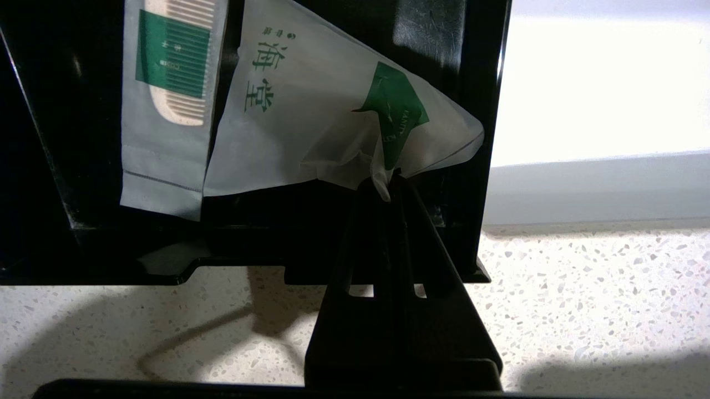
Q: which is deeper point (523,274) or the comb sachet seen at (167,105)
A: point (523,274)
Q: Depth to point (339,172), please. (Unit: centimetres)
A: 14.9 cm
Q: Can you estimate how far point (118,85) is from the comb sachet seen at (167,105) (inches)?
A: 1.0 in
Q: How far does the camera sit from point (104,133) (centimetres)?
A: 16.6 cm
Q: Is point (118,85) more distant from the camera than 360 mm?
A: no
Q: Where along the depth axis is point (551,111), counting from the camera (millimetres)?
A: 175 mm
